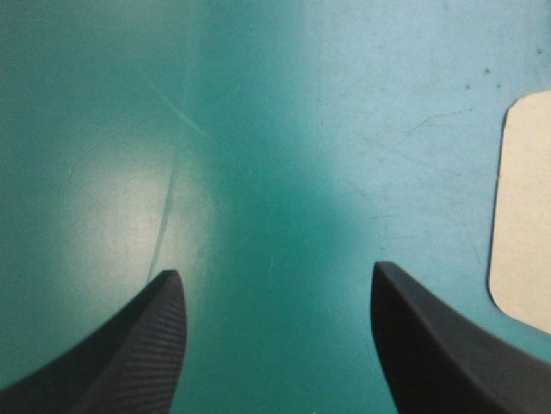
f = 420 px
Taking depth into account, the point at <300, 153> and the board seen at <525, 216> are 132 mm apart.
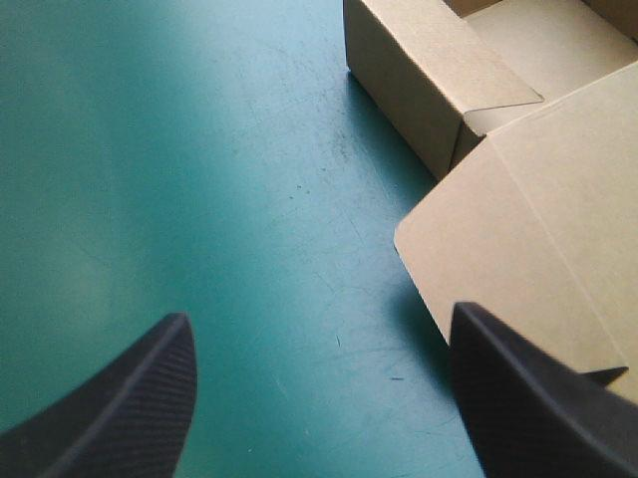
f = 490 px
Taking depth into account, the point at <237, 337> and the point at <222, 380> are 35 mm apart.
